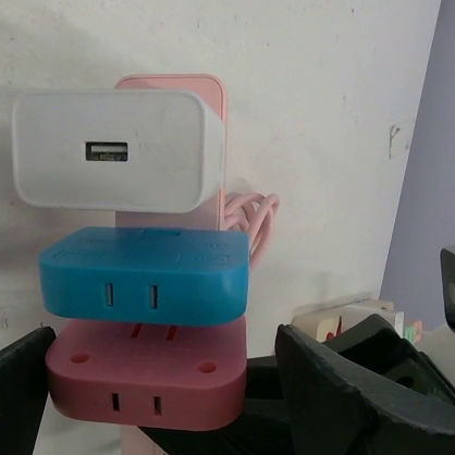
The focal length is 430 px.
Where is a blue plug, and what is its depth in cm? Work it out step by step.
Location: (145, 274)
Endpoints: (40, 271), (248, 280)
Size in pixels = sqrt((248 - 40)^2 + (280 - 271)^2) = 208 px
Actual size: about 5.9 cm
Distance = focal length * actual size / size in pixels = 430 * 5.9 / 208 = 12.2 cm
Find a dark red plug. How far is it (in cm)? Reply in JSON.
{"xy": [147, 376], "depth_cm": 12.1}
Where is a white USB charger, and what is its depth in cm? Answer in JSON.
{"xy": [118, 151], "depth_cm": 11.6}
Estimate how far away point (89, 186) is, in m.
0.119
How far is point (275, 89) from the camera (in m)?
0.339
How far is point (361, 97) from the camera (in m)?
0.470
